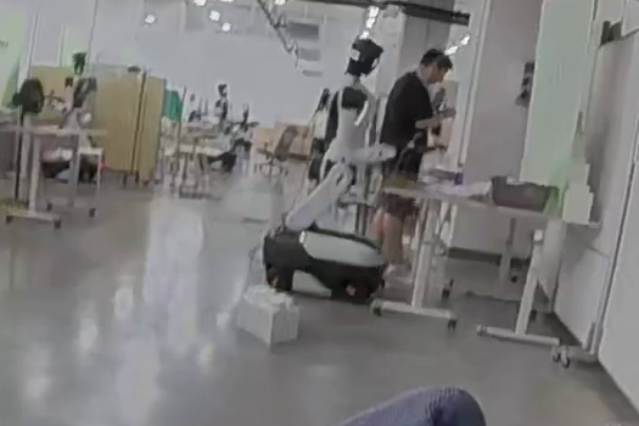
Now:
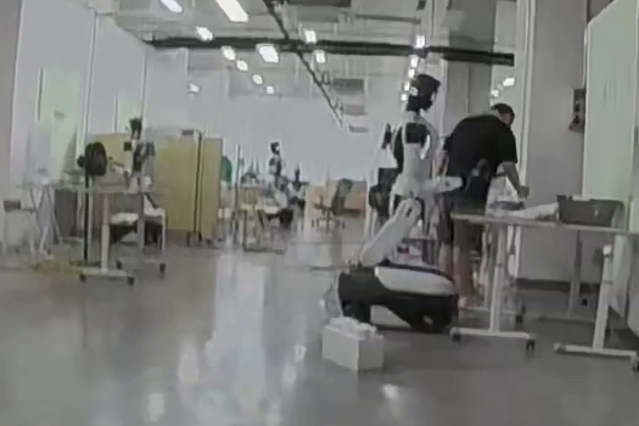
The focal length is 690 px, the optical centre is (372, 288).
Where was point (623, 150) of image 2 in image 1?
[565, 134]
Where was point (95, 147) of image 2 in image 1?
[33, 84]
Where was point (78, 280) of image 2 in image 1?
[5, 221]
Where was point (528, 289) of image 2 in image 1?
[459, 259]
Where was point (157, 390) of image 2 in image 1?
[65, 351]
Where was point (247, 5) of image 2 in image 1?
out of view
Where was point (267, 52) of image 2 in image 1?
out of view
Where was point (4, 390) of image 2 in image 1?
out of view
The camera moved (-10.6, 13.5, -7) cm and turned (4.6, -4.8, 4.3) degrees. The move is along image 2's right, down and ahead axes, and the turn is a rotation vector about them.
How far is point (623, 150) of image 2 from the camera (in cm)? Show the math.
Same point in image 1: (565, 134)
Lens distortion: too large to triangulate
Estimated depth ≈ 378.5 cm
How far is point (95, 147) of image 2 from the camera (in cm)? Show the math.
Same point in image 1: (33, 84)
Lens distortion: too large to triangulate
Estimated depth ≈ 590.3 cm
